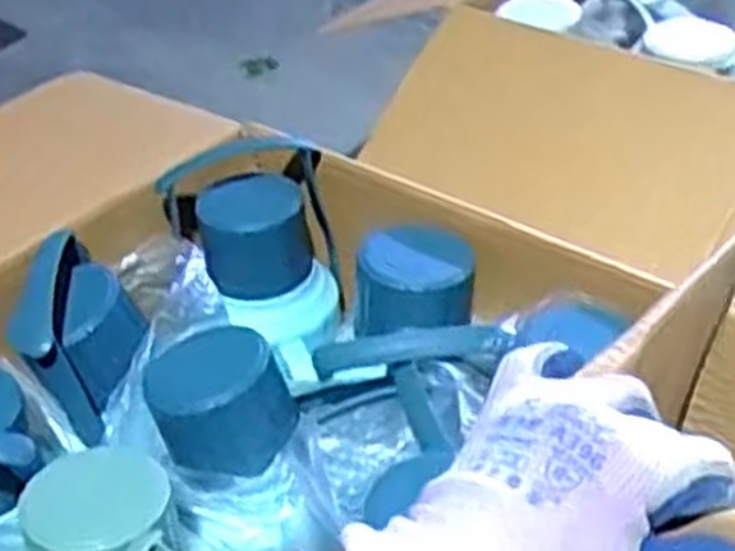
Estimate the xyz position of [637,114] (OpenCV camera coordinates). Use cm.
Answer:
(28.7, -17.1, 111.1)

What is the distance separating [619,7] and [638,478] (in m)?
1.099

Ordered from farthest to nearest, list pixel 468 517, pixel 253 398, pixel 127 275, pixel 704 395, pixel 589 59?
pixel 589 59, pixel 127 275, pixel 253 398, pixel 704 395, pixel 468 517

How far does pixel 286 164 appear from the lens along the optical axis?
3.319 ft

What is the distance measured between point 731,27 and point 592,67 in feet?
0.650

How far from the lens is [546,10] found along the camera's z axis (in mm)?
1240

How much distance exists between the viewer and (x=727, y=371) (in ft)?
1.660

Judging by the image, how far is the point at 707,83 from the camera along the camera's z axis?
1082 millimetres

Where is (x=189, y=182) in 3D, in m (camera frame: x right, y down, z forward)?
(-0.169, -0.088, 0.969)

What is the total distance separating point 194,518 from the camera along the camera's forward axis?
29.60 inches

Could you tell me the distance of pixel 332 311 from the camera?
40.44 inches

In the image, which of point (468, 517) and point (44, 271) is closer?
point (468, 517)

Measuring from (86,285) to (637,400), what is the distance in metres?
0.563

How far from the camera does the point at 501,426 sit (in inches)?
13.83

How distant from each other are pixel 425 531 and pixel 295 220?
663 mm

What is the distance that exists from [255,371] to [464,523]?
0.435 meters

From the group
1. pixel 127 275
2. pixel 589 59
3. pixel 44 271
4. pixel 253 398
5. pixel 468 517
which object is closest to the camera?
pixel 468 517

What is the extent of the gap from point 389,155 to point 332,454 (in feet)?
1.574

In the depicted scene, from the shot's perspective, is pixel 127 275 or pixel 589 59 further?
pixel 589 59

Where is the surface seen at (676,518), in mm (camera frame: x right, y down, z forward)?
(100, 79, 329)

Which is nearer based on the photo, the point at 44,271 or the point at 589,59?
the point at 44,271

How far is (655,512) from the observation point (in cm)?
32.0

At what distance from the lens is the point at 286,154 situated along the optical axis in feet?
3.318
